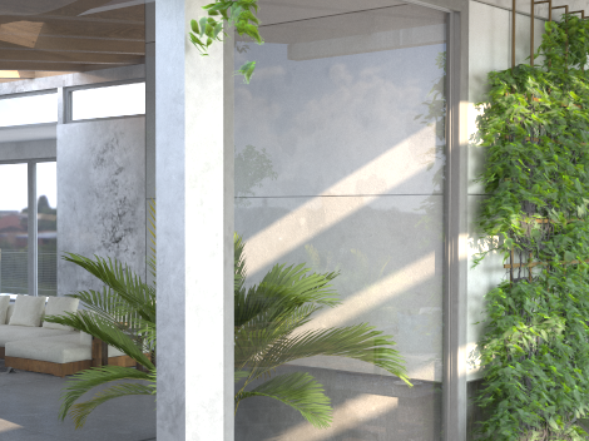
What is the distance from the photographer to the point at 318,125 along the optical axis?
471 cm

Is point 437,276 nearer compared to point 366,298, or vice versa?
point 366,298

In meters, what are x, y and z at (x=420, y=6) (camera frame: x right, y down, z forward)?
(0.59, -1.00, 5.32)

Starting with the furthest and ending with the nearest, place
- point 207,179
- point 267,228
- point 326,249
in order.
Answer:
point 326,249 > point 267,228 > point 207,179

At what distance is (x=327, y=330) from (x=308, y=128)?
862 millimetres

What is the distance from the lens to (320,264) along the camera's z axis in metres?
4.71

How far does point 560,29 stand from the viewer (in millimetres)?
5854

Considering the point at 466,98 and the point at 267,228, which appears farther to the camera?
the point at 466,98

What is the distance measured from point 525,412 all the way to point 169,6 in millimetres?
2832

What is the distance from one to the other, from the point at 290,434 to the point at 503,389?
1535mm

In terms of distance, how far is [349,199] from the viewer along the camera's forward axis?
487cm

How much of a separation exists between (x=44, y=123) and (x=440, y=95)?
76.7 inches

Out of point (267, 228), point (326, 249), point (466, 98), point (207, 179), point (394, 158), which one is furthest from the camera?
point (466, 98)

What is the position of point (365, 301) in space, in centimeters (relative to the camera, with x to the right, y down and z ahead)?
(31, 36, 497)

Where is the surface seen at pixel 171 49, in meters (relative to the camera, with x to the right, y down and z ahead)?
(-0.45, -0.62, 4.03)

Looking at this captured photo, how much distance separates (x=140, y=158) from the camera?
4268 mm

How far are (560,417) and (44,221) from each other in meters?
3.07

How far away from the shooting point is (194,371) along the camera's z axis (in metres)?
4.03

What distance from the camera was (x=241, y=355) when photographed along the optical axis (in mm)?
4318

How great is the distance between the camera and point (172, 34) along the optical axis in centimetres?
403

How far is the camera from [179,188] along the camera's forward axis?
13.1 feet

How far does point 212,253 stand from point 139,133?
22.5 inches

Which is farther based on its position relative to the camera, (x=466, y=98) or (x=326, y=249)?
(x=466, y=98)
